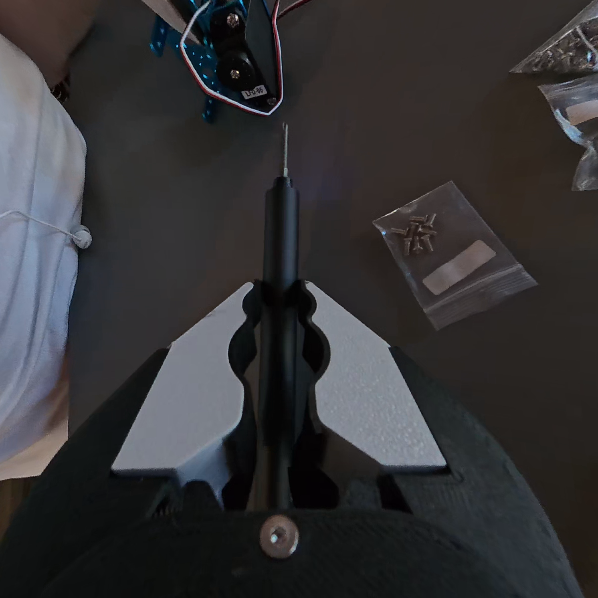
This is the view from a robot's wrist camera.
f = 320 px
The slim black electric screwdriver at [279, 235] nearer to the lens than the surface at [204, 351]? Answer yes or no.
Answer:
No
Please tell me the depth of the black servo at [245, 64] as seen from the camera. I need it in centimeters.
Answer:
17.3 cm
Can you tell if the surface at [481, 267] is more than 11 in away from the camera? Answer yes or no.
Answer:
No
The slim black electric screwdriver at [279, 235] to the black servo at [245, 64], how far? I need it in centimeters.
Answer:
9.9 cm
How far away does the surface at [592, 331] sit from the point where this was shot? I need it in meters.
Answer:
0.123 m
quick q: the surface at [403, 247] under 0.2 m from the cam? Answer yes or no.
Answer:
Yes
